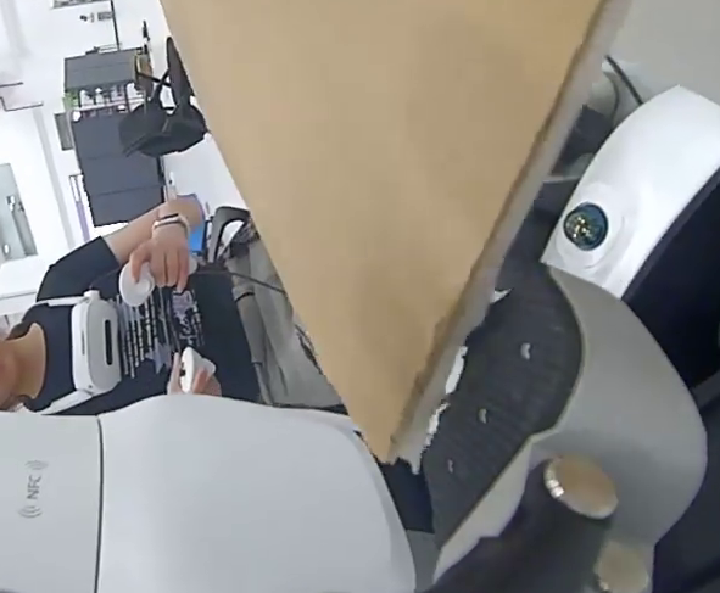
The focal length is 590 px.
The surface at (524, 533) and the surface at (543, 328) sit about 3.0 cm from each other.
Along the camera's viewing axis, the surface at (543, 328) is 9.3 cm out.
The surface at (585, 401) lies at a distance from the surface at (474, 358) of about 2.3 cm.
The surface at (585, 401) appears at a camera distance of 8.2 cm.
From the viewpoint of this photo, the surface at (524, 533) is 7.5 cm away.
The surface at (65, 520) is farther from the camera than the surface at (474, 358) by 20.8 cm.
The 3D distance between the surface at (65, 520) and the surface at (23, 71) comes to 647.1 cm.
